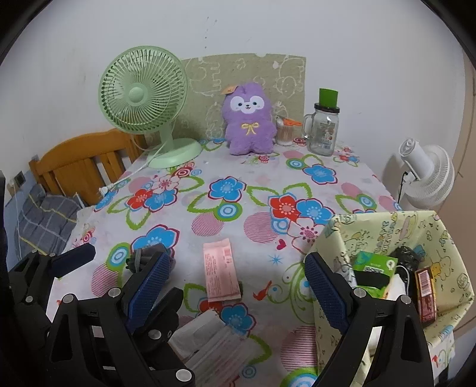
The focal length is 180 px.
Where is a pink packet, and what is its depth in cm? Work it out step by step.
Pixel: (220, 273)
Edges: (205, 274), (235, 268)
Size in pixels = √((235 - 205)² + (274 - 268)²) = 31 px
Real size ≈ 3.9 cm
Depth = focal length · real size / size in pixels = 180 · 3.9 / 31 = 22.6 cm
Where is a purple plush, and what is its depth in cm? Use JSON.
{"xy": [247, 108], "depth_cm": 44.0}
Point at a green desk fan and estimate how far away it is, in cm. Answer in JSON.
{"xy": [142, 87], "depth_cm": 28.7}
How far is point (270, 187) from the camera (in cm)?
36.7
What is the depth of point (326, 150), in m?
0.452
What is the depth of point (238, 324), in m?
0.175
